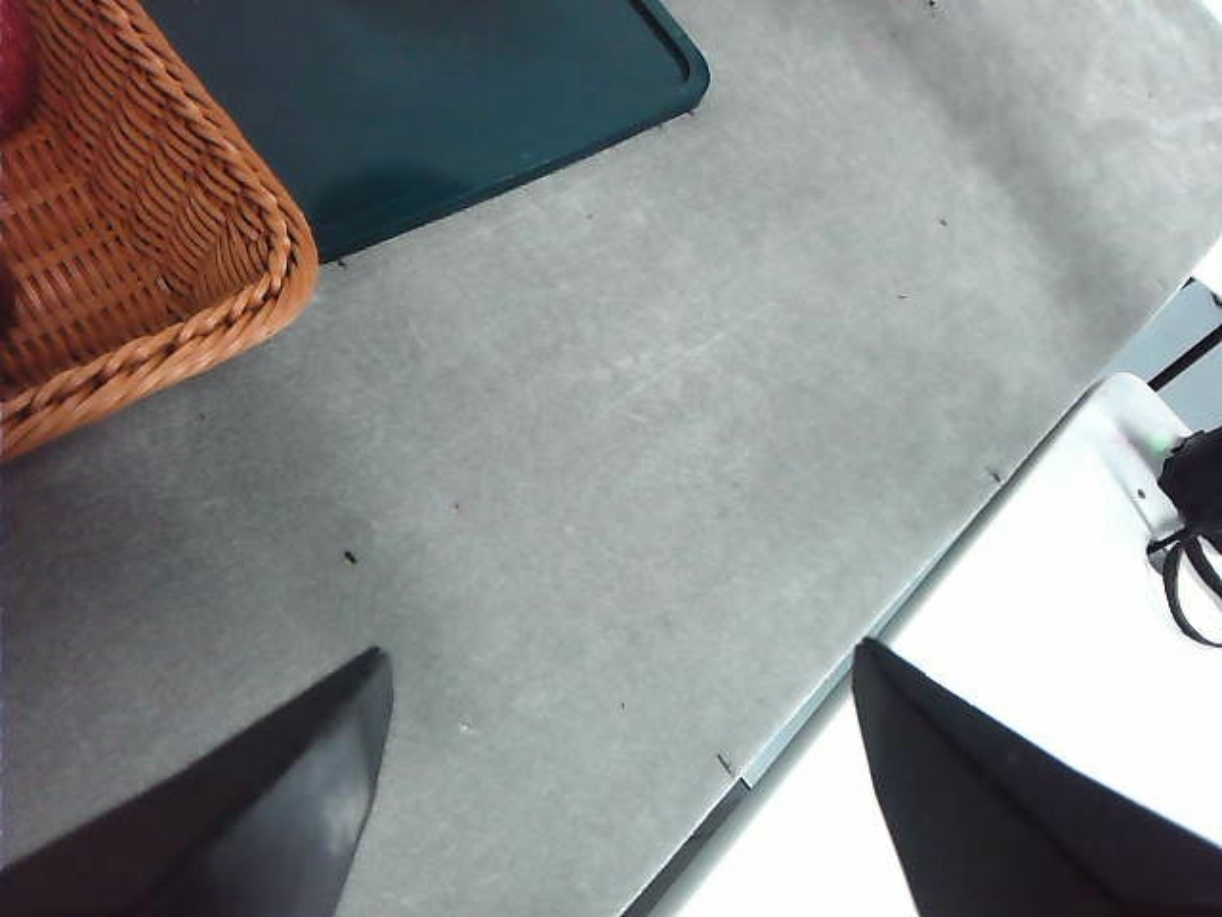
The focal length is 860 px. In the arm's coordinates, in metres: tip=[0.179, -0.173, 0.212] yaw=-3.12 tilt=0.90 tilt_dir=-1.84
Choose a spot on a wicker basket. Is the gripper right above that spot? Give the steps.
Wicker basket: at (174, 287)
Going straight down, the gripper lands at: (431, 820)
Error right in the image: about -0.110 m
Error up in the image: about 0.168 m
Image right, in the arm's axes = (cos(yaw), sin(yaw)) = (cos(-3.12), sin(-3.12)) = (-1.000, -0.022)
Image up, in the arm's axes = (-sin(yaw), cos(yaw)) = (0.022, -1.000)
Move = error right * image right + error up * image up = -0.110 * (-1.000, -0.022) + 0.168 * (0.022, -1.000) = (0.114, -0.166) m
Target = tip + move = (0.179, -0.173) + (0.114, -0.166) = (0.293, -0.339) m
Distance to move = sqrt(0.114^2 + (-0.166)^2) = 0.201 m
Lined up (within 0.02 m)? 0.201 >= 0.02, so no
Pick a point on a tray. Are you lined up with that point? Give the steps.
Tray: at (480, 96)
Going straight down, the gripper lands at: (431, 820)
Error right in the image: about -0.011 m, ignoring height (the point only appears right of the landing spot because of the viewpoint)
Error up in the image: about 0.312 m
Image right, in the arm's axes = (cos(yaw), sin(yaw)) = (cos(-3.12), sin(-3.12)) = (-1.000, -0.022)
Image up, in the arm's axes = (-sin(yaw), cos(yaw)) = (0.022, -1.000)
Move = error right * image right + error up * image up = -0.011 * (-1.000, -0.022) + 0.312 * (0.022, -1.000) = (0.018, -0.312) m
Target = tip + move = (0.179, -0.173) + (0.018, -0.312) = (0.197, -0.485) m
Distance to move = sqrt(0.018^2 + (-0.312)^2) = 0.313 m
Lined up (within 0.02 m)? 0.313 >= 0.02, so no
